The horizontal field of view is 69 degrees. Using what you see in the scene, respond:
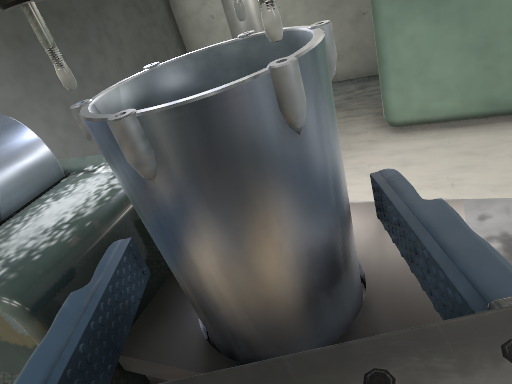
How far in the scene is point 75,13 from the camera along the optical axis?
0.67 meters

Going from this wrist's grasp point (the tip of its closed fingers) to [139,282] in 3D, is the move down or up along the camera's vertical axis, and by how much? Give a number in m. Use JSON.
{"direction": "down", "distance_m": 0.022}

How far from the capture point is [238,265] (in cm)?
12.1

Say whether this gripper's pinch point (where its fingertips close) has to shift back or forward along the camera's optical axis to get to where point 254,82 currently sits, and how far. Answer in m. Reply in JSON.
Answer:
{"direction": "back", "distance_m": 0.060}

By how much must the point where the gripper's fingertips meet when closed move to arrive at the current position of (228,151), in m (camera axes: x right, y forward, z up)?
(-0.006, -0.054, 0.025)

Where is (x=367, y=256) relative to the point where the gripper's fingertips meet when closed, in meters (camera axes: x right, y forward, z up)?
(0.056, 0.029, -0.018)

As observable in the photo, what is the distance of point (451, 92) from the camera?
1.693ft

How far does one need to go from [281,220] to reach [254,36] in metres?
0.09

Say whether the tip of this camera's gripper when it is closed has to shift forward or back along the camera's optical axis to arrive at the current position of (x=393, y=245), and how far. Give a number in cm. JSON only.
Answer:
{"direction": "forward", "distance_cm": 3.0}

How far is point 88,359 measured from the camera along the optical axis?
0.351 feet

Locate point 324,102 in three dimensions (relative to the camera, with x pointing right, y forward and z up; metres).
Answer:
(0.021, 0.114, 0.027)

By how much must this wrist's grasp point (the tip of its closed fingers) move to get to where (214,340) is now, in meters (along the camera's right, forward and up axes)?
(-0.017, 0.010, -0.051)

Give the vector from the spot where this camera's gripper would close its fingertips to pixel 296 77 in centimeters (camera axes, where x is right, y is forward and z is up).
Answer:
(1.1, -5.9, 4.3)

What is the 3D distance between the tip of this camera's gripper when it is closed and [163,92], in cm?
7.1

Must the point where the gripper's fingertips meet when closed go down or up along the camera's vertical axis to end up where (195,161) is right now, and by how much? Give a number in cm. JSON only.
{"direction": "up", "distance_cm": 2.2}

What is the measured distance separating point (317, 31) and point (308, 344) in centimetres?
11.5

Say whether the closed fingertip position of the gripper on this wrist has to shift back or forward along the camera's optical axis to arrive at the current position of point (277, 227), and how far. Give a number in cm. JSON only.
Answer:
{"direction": "back", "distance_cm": 3.8}

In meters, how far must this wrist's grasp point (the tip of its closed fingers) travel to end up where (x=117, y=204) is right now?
0.08

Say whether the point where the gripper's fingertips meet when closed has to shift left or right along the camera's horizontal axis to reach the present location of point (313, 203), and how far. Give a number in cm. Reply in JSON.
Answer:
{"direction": "right", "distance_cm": 2.0}

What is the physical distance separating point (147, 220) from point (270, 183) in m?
0.05
